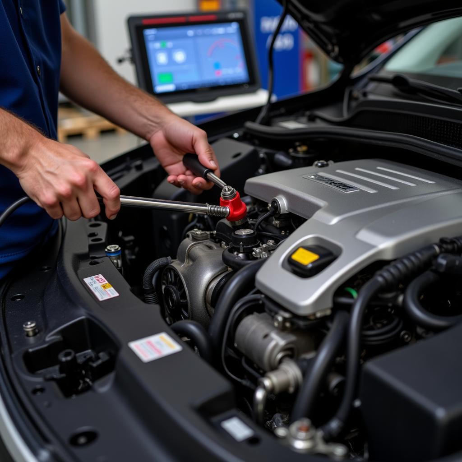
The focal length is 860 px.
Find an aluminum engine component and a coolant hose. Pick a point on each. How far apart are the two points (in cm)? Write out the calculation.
Aluminum engine component: pixel (193, 277), depth ≈ 136.3 cm
Coolant hose: pixel (321, 367), depth ≈ 110.7 cm
Gap in the image plane ≈ 20.2 cm
Depth gap = 136.3 − 110.7 = 25.6 cm
Straight-line distance = √(gap in the image plane² + depth gap²) = √(20.2² + 25.6²) = 32.6 cm
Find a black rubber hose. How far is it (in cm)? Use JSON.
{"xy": [360, 308], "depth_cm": 111.8}
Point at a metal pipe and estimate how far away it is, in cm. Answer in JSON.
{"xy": [175, 206], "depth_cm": 138.6}
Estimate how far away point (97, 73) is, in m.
1.763
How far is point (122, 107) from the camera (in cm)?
175.1
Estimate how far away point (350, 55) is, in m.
1.860
